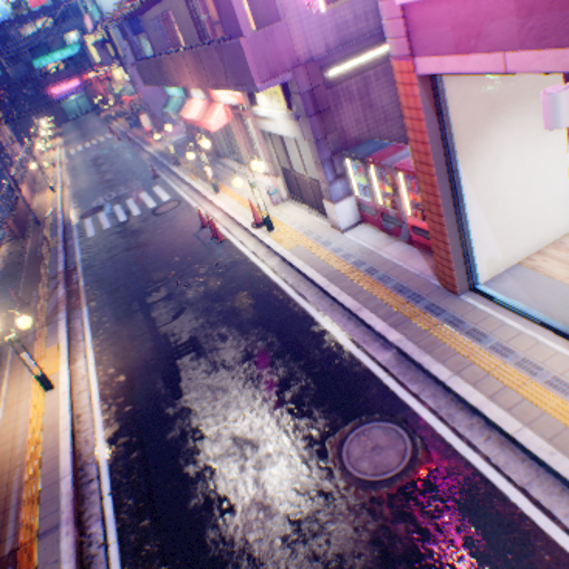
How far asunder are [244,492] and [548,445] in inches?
172

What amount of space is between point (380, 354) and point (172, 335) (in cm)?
552

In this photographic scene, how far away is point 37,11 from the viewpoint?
2864 inches

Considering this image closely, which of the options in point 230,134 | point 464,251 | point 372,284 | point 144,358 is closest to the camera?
point 464,251

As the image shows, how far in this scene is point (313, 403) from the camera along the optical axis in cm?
888

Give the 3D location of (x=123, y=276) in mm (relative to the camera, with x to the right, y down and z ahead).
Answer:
(-5507, -283, 16693)

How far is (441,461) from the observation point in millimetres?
7156

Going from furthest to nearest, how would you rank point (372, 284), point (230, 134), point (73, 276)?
point (230, 134) > point (73, 276) > point (372, 284)

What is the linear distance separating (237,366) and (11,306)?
10853mm

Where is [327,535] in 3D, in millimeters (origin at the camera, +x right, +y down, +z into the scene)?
(569, 3361, 6778)

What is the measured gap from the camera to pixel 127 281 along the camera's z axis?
53.2 ft

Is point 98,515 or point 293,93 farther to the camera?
point 293,93

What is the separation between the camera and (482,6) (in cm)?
595

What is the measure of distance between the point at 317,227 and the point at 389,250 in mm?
3018

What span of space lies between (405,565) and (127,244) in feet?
52.6

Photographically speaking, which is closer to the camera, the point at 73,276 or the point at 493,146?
the point at 493,146

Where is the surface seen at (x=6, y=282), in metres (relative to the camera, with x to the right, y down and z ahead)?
(-10.91, -0.08, 19.12)

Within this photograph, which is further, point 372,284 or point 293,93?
point 293,93

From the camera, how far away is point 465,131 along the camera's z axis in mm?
8382

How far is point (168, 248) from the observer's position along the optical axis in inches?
688

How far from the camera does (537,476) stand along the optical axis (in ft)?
21.4

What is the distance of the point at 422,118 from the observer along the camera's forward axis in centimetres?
795

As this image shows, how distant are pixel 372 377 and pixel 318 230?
6186mm
